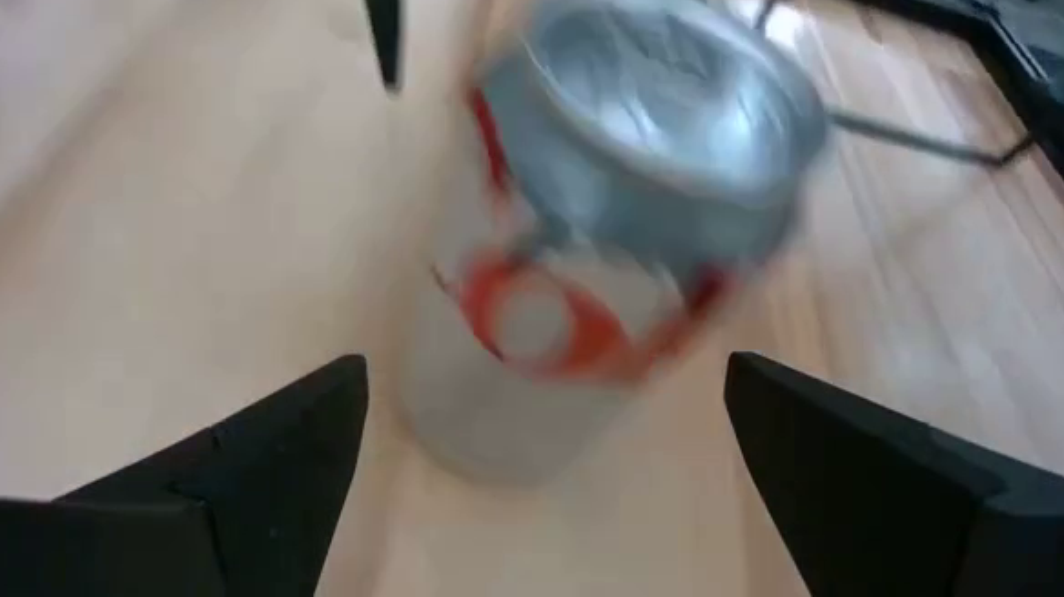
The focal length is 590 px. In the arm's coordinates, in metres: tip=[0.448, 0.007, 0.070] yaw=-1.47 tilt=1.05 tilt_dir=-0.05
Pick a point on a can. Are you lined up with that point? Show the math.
Can: pixel (622, 215)
Spot straight below the gripper: (464, 503)
Offset right in the image: about 0.002 m
Offset up in the image: about 0.013 m
Image right, in the arm's axes = (cos(yaw), sin(yaw)) = (cos(-1.47), sin(-1.47)) = (0.101, -0.995)
Image up, in the arm's axes = (-sin(yaw), cos(yaw)) = (0.995, 0.101)
Move = offset right * image right + offset up * image up = 0.002 * (0.101, -0.995) + 0.013 * (0.995, 0.101) = (0.013, -0.001) m
Goal = tip + move = (0.448, 0.007) + (0.013, -0.001) = (0.461, 0.006) m
Distance to move = sqrt(0.013^2 + (-0.001)^2) = 0.013 m
Lined up (within 0.02 m)? 0.013 < 0.02, so yes
